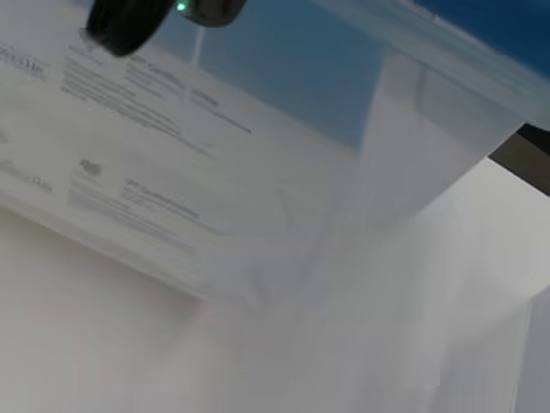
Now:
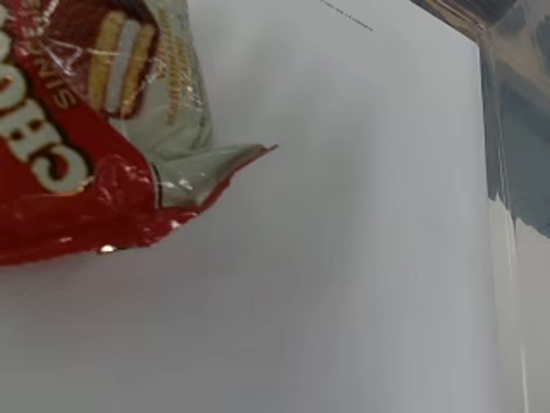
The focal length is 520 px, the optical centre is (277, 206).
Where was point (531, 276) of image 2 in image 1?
[500, 205]
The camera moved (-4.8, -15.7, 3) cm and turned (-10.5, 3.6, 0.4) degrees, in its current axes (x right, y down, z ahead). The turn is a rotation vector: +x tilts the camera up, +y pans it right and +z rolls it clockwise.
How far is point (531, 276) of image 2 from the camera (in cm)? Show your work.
In image 1: (500, 205)
Lens distortion: small
Corrected for the turn = (500, 205) rotated by (10.5, -3.6, -0.4) degrees = (465, 108)
Parallax in y = 108 - 276 = -168 px
Pixels from centre = 108 - 206 = -98 px
Depth = (focal length × move down - pixels from centre × move ahead) / parallax = (520 × (-15.7) - (-98) × 3) / (-168) = (-8164 - (-294)) / (-168) = -7870 / (-168) = 46.8 cm
